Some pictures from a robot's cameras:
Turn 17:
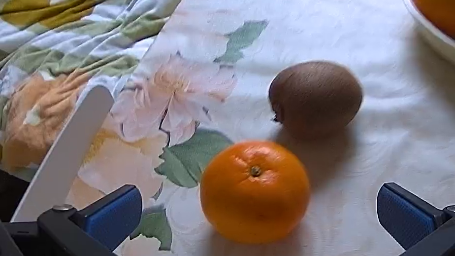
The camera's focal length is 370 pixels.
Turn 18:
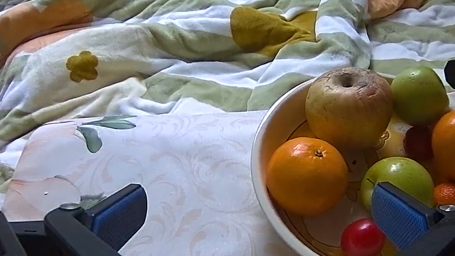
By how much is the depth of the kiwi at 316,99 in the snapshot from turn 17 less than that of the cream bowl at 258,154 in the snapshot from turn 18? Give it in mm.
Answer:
48 mm
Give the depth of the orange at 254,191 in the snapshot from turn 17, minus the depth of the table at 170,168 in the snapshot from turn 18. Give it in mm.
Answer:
-129 mm
